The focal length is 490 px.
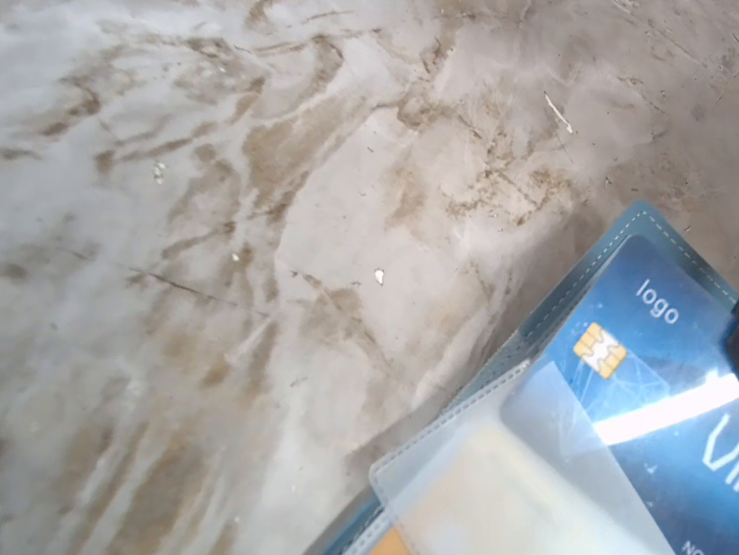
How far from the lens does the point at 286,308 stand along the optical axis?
12.3 cm

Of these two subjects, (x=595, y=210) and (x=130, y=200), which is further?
(x=595, y=210)

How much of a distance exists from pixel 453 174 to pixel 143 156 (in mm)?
84

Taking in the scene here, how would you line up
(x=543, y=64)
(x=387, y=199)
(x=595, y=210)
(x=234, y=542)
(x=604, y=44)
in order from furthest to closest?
(x=604, y=44) → (x=543, y=64) → (x=595, y=210) → (x=387, y=199) → (x=234, y=542)

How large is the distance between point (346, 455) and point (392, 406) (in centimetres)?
1.6

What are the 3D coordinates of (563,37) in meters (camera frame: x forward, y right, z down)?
(0.217, 0.085, -0.095)

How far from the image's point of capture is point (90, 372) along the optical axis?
0.106 meters

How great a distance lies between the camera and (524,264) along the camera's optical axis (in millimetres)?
150

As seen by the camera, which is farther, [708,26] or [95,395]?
[708,26]

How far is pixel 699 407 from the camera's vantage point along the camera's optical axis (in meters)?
0.113

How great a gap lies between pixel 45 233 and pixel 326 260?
2.28 inches

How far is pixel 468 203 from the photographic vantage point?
15.6cm

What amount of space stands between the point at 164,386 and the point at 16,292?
0.107 feet

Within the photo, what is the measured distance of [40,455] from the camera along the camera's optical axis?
97 millimetres

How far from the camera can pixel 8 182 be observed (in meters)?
0.122

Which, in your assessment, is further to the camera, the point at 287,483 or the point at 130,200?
the point at 130,200

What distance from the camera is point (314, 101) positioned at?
0.518 feet

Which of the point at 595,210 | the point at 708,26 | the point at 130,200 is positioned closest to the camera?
the point at 130,200

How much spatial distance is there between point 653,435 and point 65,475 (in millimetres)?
126

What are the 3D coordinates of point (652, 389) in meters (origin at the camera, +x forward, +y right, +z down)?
(0.114, 0.072, 0.026)

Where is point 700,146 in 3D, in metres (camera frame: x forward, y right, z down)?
(0.211, 0.149, -0.055)

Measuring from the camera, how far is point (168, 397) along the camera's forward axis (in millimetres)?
107

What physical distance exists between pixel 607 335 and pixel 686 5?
0.806 ft
